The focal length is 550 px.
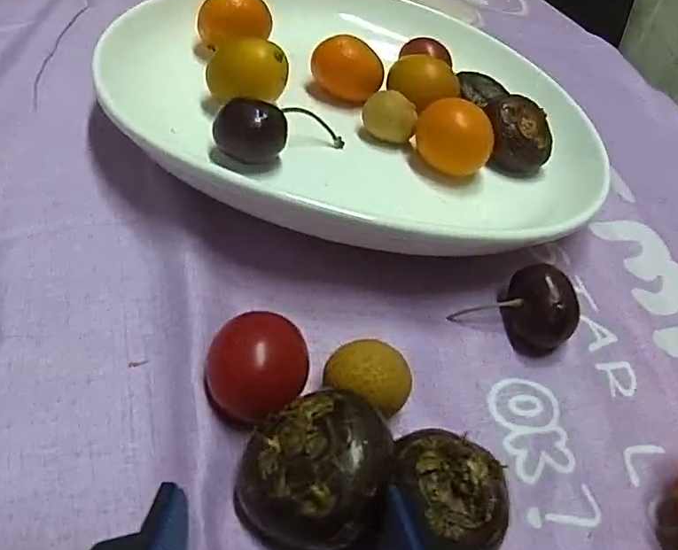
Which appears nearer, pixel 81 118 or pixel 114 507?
pixel 114 507

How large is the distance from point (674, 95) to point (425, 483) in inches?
68.38

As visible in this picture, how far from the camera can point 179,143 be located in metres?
0.219

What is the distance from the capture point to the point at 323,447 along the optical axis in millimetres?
118

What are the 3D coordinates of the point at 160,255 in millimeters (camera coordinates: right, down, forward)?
(-63, -8, 186)

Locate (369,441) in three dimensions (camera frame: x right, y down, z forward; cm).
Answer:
(0.7, 3.7, 11.9)

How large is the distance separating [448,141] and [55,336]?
0.570 ft

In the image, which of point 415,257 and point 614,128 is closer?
point 415,257

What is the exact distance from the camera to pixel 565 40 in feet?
1.537

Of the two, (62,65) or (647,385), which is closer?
(647,385)

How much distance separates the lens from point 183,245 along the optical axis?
0.624 ft

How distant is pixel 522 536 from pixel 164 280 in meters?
0.143

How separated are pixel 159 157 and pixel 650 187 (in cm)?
29.3

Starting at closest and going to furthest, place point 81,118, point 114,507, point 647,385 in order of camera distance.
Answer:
1. point 114,507
2. point 647,385
3. point 81,118

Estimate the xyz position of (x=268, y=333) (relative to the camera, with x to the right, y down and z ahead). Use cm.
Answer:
(-1.9, 1.6, 14.5)

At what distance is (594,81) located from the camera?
41.1 centimetres

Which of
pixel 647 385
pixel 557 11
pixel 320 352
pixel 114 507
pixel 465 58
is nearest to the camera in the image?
pixel 114 507

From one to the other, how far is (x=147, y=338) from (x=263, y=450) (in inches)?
2.40

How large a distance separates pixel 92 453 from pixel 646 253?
27.2cm

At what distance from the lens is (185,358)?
0.522 feet

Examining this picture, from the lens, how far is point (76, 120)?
23.2cm

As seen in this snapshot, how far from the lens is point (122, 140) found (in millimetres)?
228

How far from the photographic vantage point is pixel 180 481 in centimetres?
13.2
